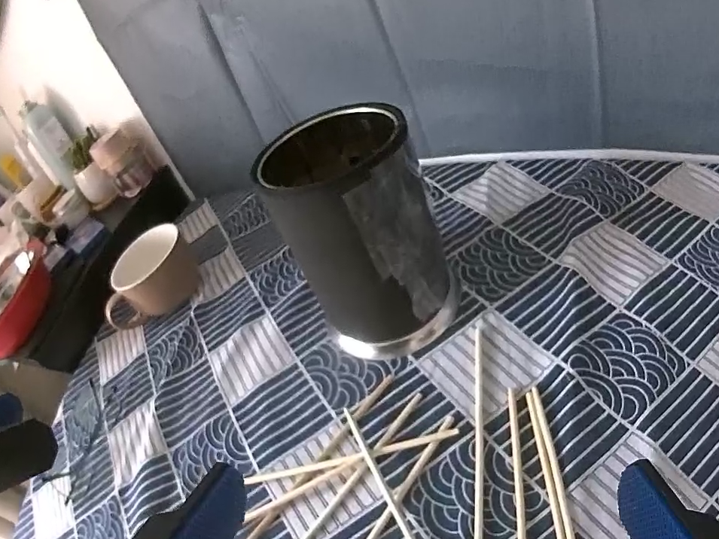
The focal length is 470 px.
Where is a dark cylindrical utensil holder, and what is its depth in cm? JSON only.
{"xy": [341, 190], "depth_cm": 25.4}
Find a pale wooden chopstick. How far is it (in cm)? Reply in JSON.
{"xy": [428, 452], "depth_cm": 31.0}
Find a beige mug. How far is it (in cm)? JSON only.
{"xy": [156, 275], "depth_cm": 42.9}
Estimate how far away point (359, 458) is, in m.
0.315
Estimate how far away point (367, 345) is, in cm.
37.3
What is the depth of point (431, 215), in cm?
31.8
